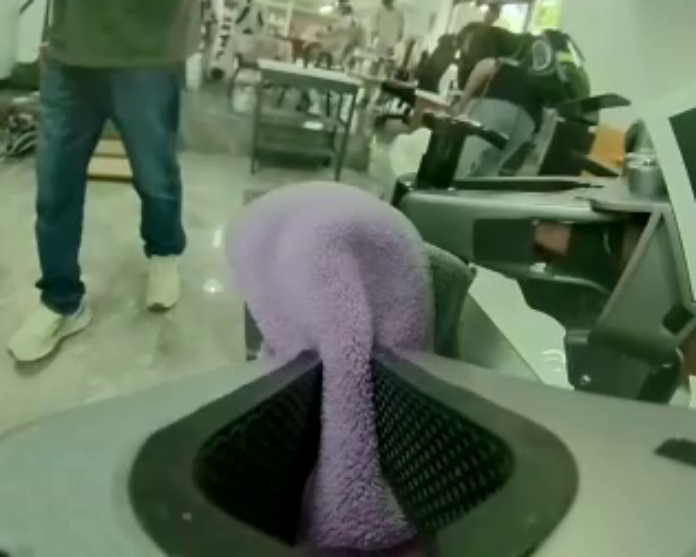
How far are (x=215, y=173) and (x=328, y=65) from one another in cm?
149.5

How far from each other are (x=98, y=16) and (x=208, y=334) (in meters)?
1.035

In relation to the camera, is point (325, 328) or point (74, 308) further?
point (74, 308)

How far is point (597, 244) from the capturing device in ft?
0.400

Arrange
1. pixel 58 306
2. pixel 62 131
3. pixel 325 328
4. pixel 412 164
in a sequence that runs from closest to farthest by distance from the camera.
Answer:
1. pixel 325 328
2. pixel 62 131
3. pixel 58 306
4. pixel 412 164

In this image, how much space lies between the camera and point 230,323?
1.210 m

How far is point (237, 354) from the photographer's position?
1117 millimetres

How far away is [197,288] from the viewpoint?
4.260 ft

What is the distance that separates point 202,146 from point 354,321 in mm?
2720

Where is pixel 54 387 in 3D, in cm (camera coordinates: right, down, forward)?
(-83.7, 37.1, 80.6)

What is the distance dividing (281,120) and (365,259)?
263.4 centimetres

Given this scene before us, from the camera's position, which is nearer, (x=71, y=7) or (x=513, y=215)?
(x=513, y=215)

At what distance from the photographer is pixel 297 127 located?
246.1 cm

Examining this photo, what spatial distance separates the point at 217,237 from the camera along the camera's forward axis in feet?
5.196

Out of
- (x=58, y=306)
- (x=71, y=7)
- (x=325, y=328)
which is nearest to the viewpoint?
(x=325, y=328)

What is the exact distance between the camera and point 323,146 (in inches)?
102.20

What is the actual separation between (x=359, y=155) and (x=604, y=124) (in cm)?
317.2

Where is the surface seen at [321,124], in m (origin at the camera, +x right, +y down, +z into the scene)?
(-0.216, -1.250, 2.533)

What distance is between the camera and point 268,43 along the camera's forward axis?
2.782 m

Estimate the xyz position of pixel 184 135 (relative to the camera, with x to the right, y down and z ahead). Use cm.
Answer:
(-128.3, -105.6, 225.7)

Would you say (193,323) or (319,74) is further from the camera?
(319,74)

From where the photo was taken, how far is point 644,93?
2.677 m

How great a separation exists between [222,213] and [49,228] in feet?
3.291
